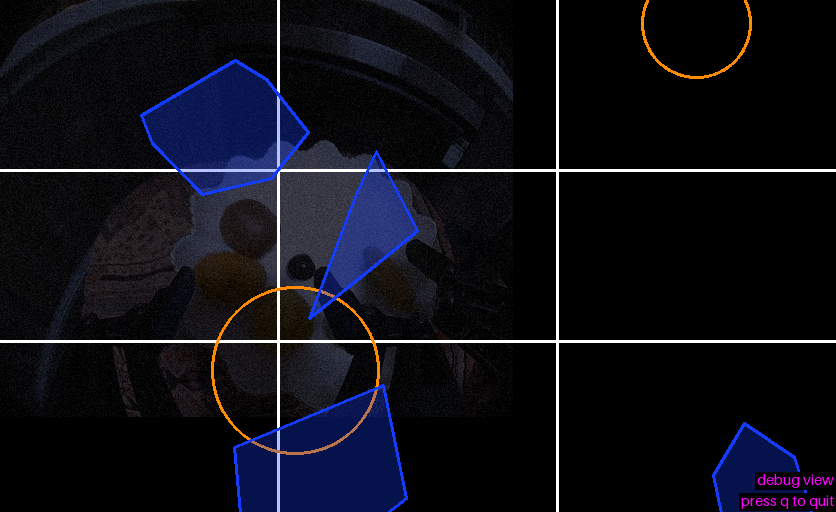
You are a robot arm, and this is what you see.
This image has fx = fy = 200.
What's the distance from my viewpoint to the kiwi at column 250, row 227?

~18.7 cm

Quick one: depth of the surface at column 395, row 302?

~14.7 cm

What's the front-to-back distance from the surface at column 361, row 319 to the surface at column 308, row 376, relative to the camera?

~6.2 cm

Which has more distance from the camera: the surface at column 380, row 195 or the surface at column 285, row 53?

The surface at column 285, row 53

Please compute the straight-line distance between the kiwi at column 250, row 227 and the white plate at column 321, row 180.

~12.2 cm

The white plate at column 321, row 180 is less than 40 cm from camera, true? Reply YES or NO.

YES

